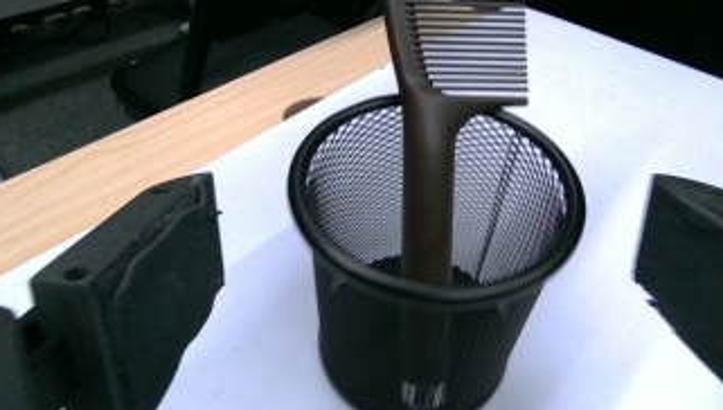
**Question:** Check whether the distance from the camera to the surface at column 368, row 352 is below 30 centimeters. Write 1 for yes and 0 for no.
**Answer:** 1

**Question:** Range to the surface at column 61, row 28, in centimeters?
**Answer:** The depth is 180.7 centimeters.

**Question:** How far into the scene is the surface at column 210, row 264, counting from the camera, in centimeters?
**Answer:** The camera is 9.6 centimeters from the surface at column 210, row 264.

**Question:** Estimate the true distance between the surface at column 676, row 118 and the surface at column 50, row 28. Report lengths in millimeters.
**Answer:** approx 2063 millimeters

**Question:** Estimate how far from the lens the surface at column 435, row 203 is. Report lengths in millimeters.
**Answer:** I'd say 101 millimeters.

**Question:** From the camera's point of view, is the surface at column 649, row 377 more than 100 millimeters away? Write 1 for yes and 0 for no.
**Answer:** 1

